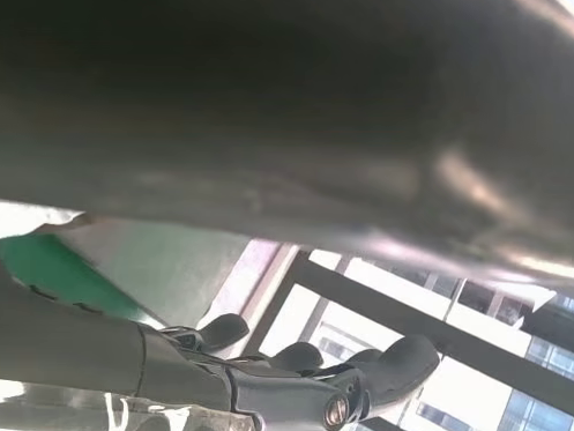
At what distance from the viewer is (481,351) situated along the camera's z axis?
272.0 centimetres

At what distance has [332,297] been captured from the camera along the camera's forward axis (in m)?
3.07

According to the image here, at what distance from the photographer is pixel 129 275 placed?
1.796 feet

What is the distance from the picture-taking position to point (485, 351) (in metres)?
2.71
